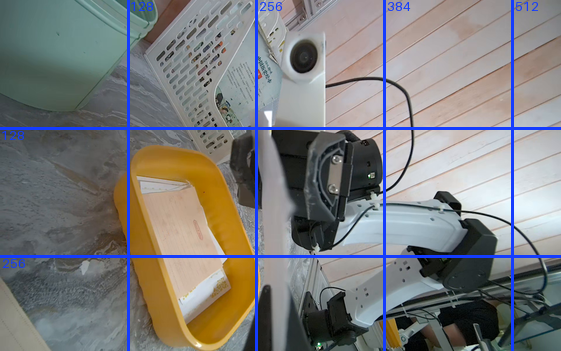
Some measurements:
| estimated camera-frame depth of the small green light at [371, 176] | 237 mm |
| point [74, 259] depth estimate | 193 mm |
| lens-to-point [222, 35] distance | 358 mm |
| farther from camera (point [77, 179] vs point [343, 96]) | point [343, 96] |
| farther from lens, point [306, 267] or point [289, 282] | point [306, 267] |
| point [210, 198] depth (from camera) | 358 mm |
